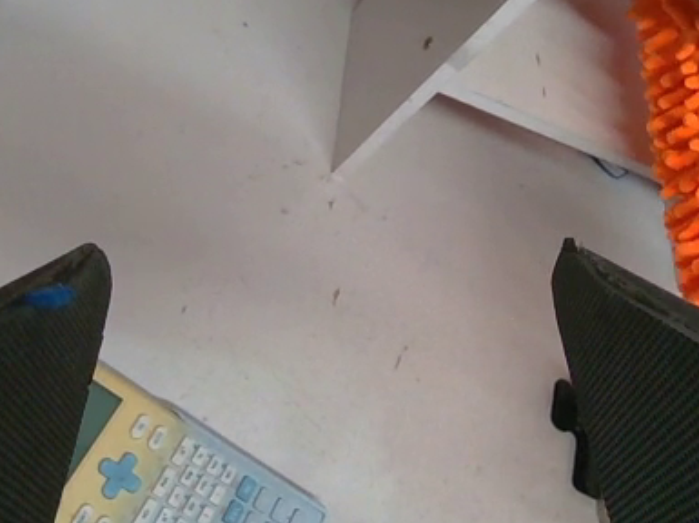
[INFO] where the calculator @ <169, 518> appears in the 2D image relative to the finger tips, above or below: below
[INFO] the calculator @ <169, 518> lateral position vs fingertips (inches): left by 3.1
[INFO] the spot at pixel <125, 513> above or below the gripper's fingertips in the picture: below
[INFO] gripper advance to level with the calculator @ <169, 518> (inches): 0.3
